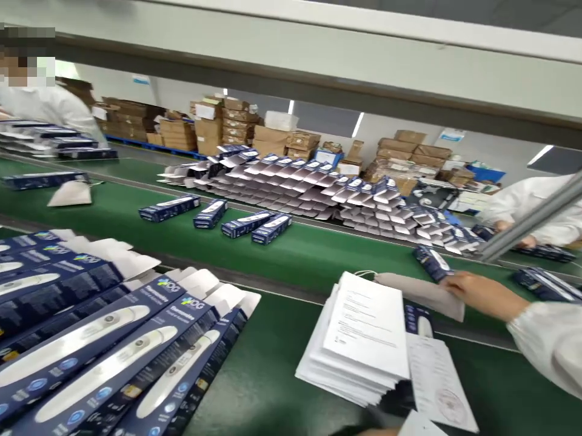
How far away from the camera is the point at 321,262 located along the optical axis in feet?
1.627

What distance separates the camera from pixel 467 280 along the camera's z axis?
0.909 ft

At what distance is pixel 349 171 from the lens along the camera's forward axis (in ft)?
11.039

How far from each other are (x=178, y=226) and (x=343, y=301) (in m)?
0.550

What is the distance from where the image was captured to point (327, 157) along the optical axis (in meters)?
2.940

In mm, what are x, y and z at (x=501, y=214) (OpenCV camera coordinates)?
(1023, -20, 807)

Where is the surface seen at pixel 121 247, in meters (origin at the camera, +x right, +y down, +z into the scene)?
(-0.307, 0.072, 0.393)

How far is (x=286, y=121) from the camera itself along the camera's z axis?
121.59 inches

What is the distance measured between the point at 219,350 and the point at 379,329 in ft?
0.724

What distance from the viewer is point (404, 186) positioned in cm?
354.9

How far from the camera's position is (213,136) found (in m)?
3.433

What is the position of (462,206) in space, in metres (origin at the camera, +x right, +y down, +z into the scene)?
(3.829, -0.335, 3.814)

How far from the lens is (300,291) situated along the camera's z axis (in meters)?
0.417

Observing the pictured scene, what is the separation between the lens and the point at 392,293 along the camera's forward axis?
0.289m

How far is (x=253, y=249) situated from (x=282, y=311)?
21.7 centimetres
